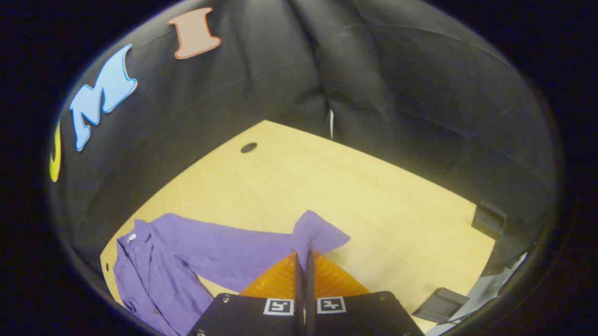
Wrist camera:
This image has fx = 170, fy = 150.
What's the length of the vector from the purple long-sleeved shirt at (175, 250) to the spot at pixel (274, 255)?
=> The real-world distance between the purple long-sleeved shirt at (175, 250) and the spot at pixel (274, 255) is approximately 222 mm.
Depth-wise, which is further back, the light wooden table at (366, 197) or the spot at pixel (274, 255)?
=> Of the two, the light wooden table at (366, 197) and the spot at pixel (274, 255), the farther is the light wooden table at (366, 197).
Find the depth of the purple long-sleeved shirt at (175, 250).
=> From the viewpoint of this photo, the purple long-sleeved shirt at (175, 250) is 237 mm away.
I'm checking: the spot at pixel (215, 257) further than 400 mm from the camera? Yes or no?
=> No.
Find the distance between the spot at pixel (402, 281) and the camera.
=> Judging by eye, the spot at pixel (402, 281) is 146 mm from the camera.
How far apart are the light wooden table at (366, 197) and the spot at pixel (402, 281) in real space, point to point?
=> The 3D distance between the light wooden table at (366, 197) and the spot at pixel (402, 281) comes to 171 mm.
How far away does the spot at pixel (292, 213) sit from the point where this was shot?
=> The camera sees the spot at pixel (292, 213) at a depth of 279 mm.
How far from the camera would you say the spot at pixel (207, 180) is?
=> The photo places the spot at pixel (207, 180) at a depth of 406 mm.
